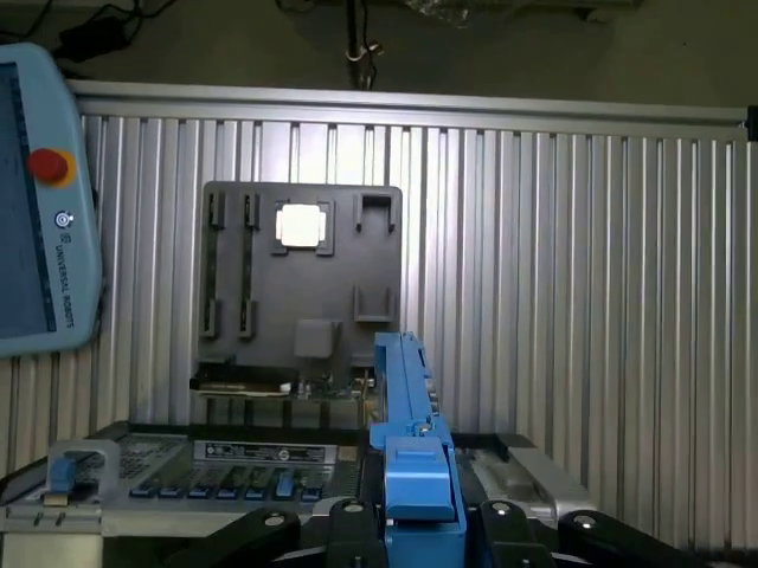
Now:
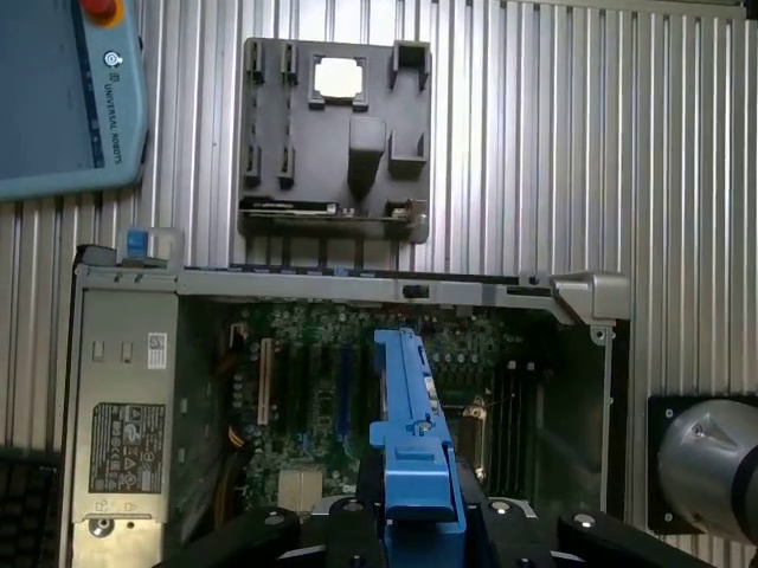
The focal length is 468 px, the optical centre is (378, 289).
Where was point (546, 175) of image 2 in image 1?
[528, 317]
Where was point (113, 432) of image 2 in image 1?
out of view
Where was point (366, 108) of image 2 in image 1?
[330, 255]
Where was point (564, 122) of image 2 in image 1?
[547, 257]
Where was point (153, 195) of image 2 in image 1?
[111, 351]
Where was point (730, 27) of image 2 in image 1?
[730, 148]
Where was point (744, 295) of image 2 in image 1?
[750, 439]
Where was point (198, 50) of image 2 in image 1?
[157, 195]
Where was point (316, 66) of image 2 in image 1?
[277, 213]
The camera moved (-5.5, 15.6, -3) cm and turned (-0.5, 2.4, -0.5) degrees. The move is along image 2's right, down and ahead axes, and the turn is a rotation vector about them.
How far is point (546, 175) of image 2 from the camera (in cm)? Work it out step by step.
Same point in image 1: (528, 317)
Lens distortion: small
With the camera's turn undone = (528, 317) rotated by (0.5, -2.4, 0.5) degrees = (506, 314)
Parallax in y = 314 − 175 = 139 px
Pixels from centre = 314 − 289 = 25 px
Depth = (focal length × move down − pixels from centre × move ahead) ÷ parallax = (468 × 15.6 − 25 × (-3)) ÷ 139 = (7300.8 − (-75)) ÷ 139 = 7375.8 ÷ 139 = 53.1 cm
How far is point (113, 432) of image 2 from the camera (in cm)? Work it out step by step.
Same point in image 1: out of view, so can't triangulate
Estimated depth ≈ 33.2 cm
